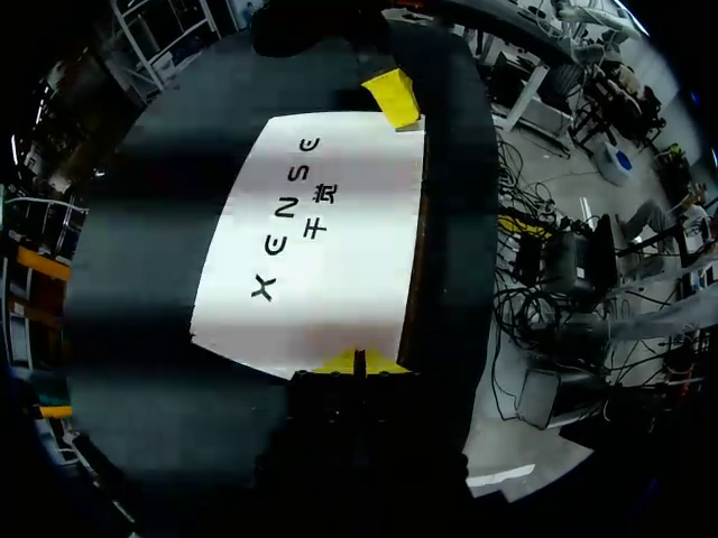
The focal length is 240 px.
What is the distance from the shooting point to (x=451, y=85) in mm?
243

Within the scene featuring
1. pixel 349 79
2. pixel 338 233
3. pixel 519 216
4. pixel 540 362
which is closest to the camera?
pixel 338 233

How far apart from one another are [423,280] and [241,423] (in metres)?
0.195

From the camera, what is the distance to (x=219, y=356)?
0.162 m

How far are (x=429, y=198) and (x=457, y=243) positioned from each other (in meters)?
0.046

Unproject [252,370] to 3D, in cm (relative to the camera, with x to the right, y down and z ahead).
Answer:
(-8.5, 8.4, 15.9)

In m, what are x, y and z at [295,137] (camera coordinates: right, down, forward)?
(-0.053, -0.102, 0.168)

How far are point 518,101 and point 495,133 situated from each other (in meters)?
1.330

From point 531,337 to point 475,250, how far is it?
87.0 centimetres

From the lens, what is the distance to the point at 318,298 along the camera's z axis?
0.392 ft

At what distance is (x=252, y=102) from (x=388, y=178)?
0.824 ft

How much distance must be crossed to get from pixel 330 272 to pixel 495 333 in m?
0.887

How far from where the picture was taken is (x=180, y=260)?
0.185 meters

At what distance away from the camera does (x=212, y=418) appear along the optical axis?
147 mm

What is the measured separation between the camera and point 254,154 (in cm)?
17.1

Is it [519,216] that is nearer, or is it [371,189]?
[371,189]

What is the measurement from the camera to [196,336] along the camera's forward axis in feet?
0.449

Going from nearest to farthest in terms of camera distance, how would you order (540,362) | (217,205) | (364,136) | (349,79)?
(364,136), (217,205), (349,79), (540,362)

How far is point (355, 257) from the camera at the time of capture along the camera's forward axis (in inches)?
4.96

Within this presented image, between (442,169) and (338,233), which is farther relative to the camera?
(442,169)

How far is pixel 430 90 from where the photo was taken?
0.237 metres

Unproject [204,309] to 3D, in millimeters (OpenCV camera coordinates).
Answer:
(-112, 34, 142)

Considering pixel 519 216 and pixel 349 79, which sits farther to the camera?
pixel 519 216
